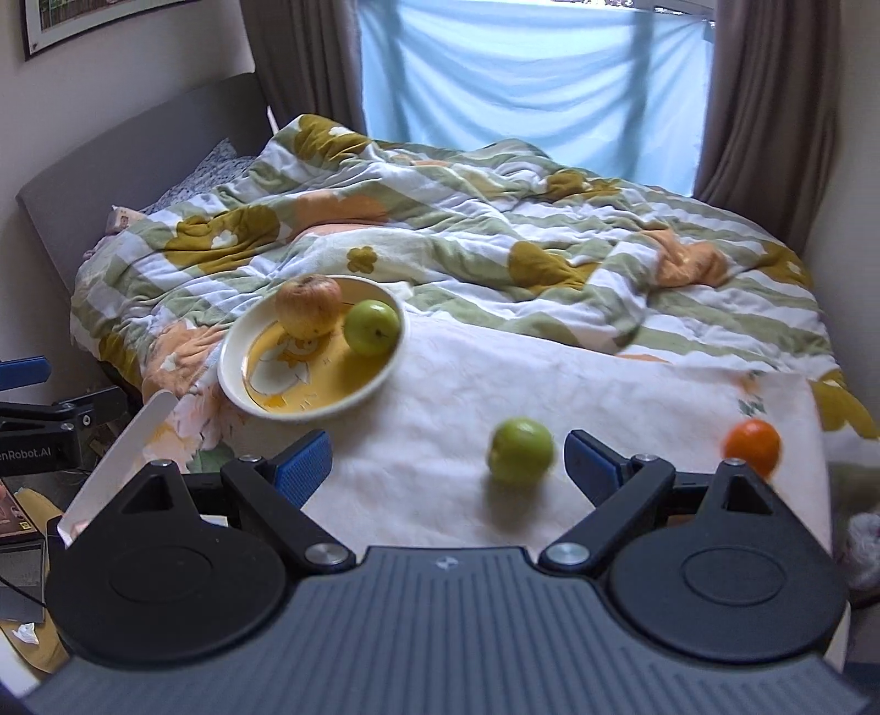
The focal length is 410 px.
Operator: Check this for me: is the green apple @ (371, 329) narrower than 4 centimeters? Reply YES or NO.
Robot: NO
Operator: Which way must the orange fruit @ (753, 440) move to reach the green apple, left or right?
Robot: left
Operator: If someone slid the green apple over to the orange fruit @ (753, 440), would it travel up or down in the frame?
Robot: down
